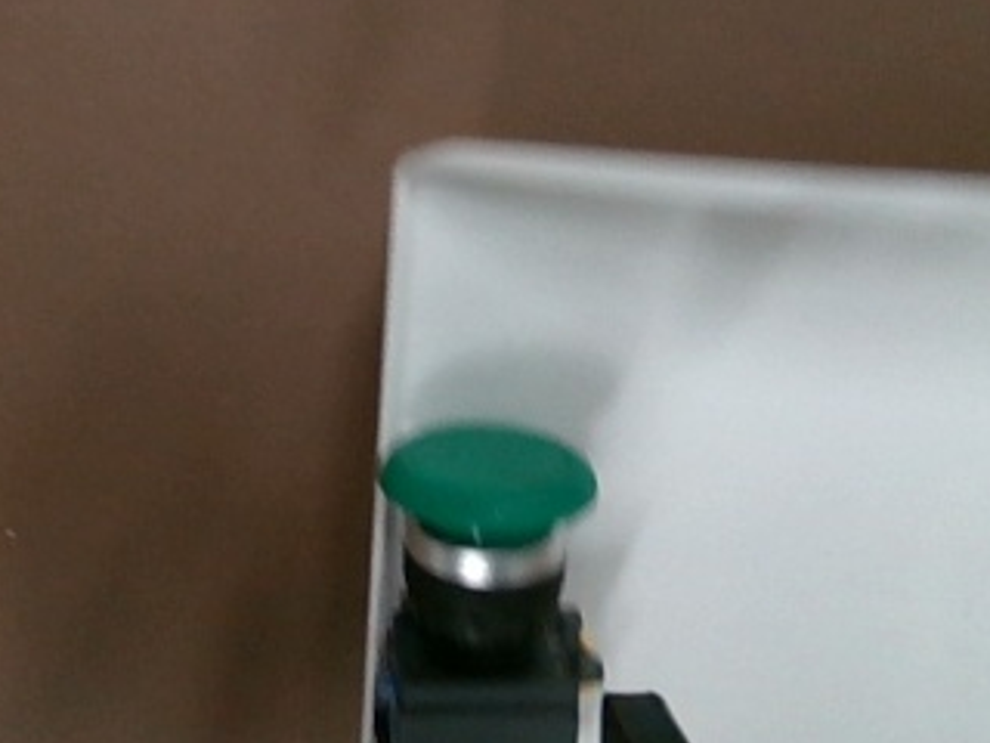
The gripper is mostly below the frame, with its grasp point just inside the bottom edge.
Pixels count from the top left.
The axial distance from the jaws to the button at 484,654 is 6.5 cm.
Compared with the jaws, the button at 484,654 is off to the right.
